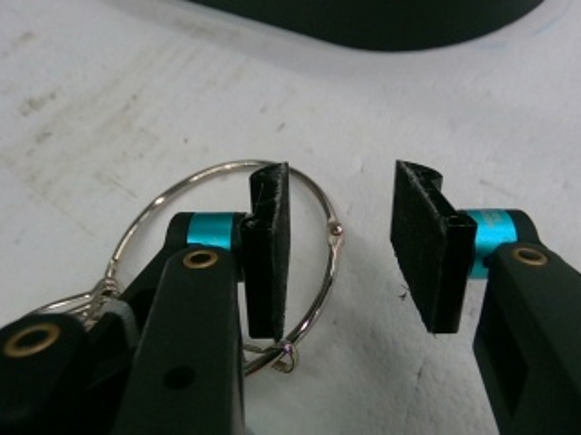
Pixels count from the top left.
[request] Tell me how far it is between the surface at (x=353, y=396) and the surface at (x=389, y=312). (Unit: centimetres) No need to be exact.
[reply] ~3 centimetres
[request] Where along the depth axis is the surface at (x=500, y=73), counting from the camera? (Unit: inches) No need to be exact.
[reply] 6 inches or so.
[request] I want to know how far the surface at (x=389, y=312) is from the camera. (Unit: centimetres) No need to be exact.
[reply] 12 centimetres from the camera.
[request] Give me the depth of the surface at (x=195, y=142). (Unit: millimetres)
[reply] That's 178 millimetres.
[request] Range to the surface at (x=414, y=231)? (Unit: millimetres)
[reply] The camera is 92 millimetres from the surface at (x=414, y=231).
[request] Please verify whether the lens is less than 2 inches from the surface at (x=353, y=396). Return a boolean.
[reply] false
